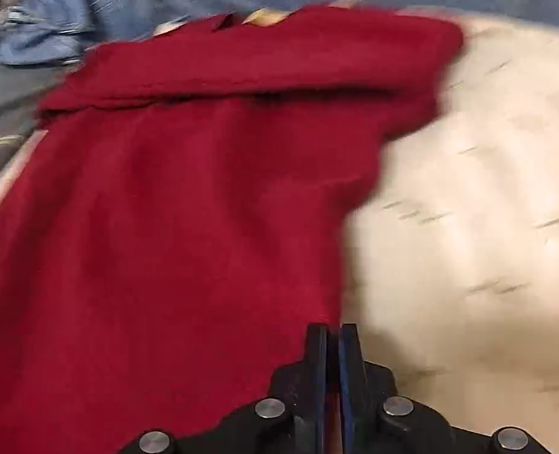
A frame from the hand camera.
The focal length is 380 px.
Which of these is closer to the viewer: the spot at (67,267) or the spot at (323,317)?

The spot at (323,317).

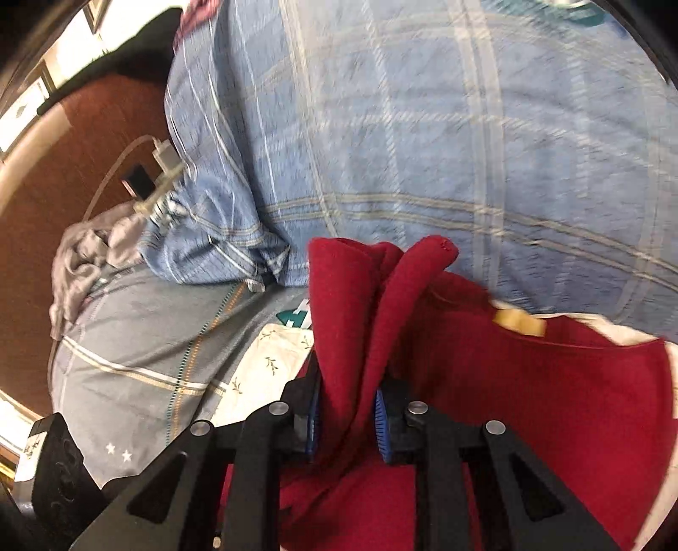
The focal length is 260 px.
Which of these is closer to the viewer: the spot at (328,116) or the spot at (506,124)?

The spot at (506,124).

